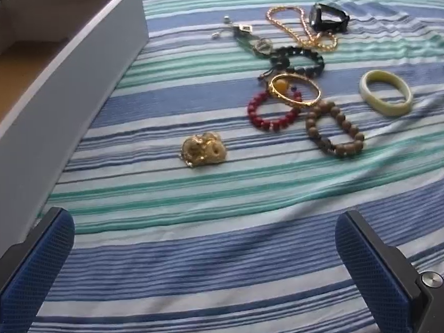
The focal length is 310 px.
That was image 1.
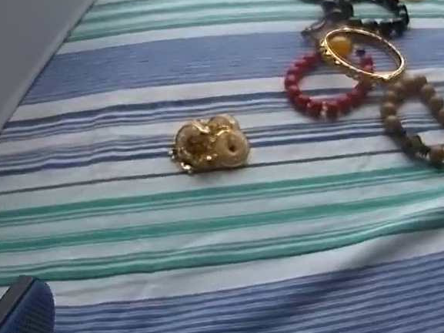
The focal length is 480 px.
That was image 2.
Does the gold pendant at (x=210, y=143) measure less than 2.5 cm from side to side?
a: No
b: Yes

a

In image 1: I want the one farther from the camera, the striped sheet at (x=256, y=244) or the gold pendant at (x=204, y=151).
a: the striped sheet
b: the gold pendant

b

